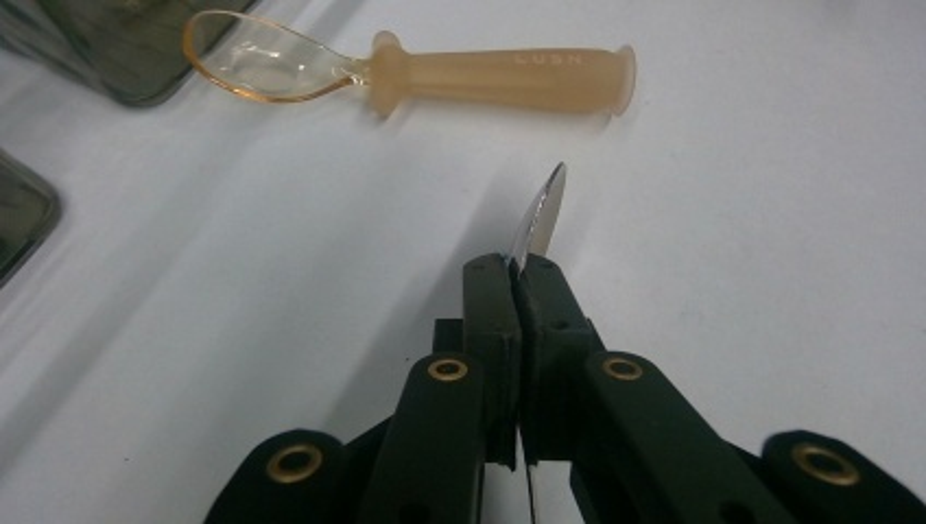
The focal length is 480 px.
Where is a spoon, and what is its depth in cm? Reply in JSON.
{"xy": [260, 60], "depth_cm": 15.0}
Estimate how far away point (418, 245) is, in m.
0.132
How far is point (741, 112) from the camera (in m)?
0.162
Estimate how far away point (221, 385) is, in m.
0.114
